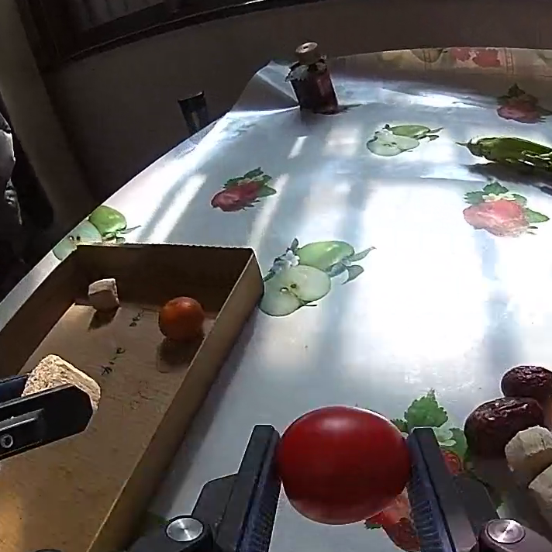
relative to the cardboard box near (76, 495), is the small red tomato near (343, 464) left or right in the picture?
Right

If the small red tomato near (343, 464) is the reference, is the cardboard box near (76, 495) farther from the camera or closer?
Farther

Is the small red tomato near (343, 464) too wide to fit between the fingers when they open to 50 millimetres? Return a boolean.
False

